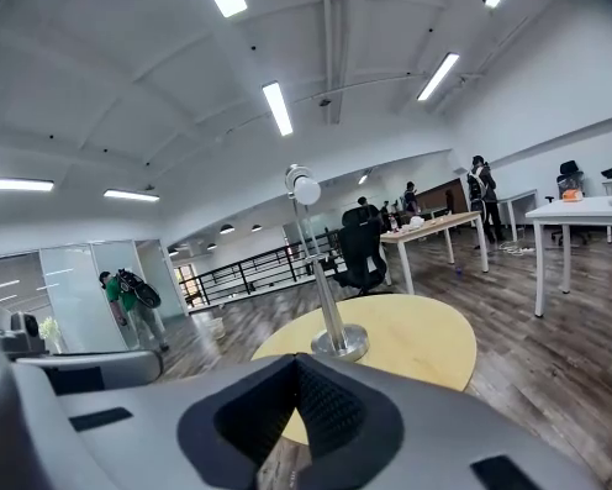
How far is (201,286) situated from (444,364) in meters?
5.411

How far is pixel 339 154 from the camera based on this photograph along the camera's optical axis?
4.067 metres

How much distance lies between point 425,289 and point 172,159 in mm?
5292

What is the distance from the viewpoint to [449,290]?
5.809 feet

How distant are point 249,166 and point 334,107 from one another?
2.273m

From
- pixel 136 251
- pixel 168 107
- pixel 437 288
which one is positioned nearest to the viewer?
pixel 437 288

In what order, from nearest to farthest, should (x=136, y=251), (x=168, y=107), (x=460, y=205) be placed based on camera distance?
(x=168, y=107) < (x=136, y=251) < (x=460, y=205)

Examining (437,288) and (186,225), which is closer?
(437,288)

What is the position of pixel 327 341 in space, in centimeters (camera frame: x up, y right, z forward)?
(-24.6, 5.8, 44.0)

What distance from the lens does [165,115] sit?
237.6 centimetres

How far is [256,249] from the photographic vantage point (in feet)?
16.853

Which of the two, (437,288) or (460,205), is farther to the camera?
(460,205)

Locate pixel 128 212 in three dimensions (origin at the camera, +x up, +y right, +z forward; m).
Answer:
(0.916, -4.392, 3.555)

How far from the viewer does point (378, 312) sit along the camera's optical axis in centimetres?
55.9

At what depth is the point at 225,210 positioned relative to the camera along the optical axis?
4.376m

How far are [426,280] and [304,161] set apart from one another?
3.458 meters

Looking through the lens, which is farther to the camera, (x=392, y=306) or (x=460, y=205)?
(x=460, y=205)

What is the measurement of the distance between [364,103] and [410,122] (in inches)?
49.96

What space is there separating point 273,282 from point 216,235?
7.541ft

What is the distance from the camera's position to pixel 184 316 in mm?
4335

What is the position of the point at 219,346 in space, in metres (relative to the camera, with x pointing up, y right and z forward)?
(-1.340, -1.159, 2.118)

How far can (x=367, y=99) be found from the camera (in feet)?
11.035

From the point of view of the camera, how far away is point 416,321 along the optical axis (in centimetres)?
43.2
